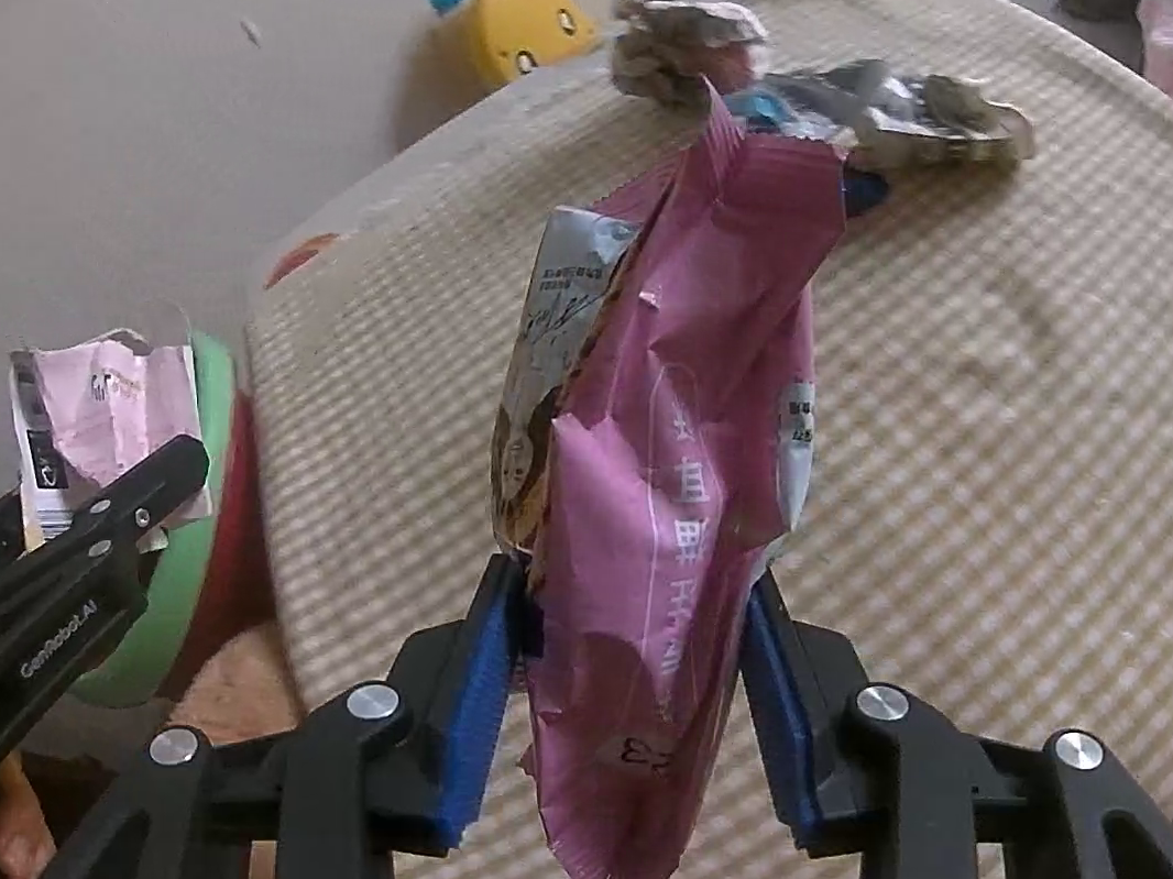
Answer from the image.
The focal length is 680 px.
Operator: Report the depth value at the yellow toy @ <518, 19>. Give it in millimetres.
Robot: 671 millimeters.
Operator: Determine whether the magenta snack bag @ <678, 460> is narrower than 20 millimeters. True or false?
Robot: False.
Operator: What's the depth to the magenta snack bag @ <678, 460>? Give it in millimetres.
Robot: 100 millimeters.
